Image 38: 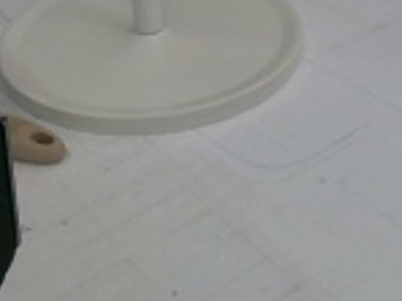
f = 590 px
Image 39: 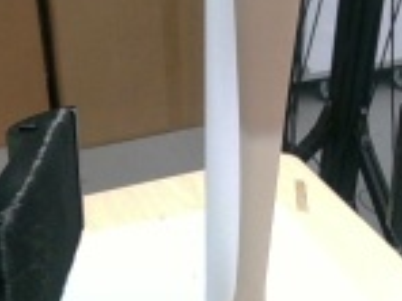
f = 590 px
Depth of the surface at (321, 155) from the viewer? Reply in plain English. I'd say 166.6 centimetres.
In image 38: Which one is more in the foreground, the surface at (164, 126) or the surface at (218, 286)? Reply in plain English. It looks like the surface at (218, 286) is nearer.
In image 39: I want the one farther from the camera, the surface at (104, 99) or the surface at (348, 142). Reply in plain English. That's the surface at (104, 99).
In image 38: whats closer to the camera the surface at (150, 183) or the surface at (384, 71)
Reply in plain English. Should be the surface at (150, 183).
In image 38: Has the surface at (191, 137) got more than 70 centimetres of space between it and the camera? No.
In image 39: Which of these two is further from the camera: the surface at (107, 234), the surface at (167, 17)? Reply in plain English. Probably the surface at (167, 17).
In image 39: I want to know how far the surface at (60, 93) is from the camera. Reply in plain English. It's about 198.1 centimetres away.
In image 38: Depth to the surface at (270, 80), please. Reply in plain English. I'd say 35.3 centimetres.
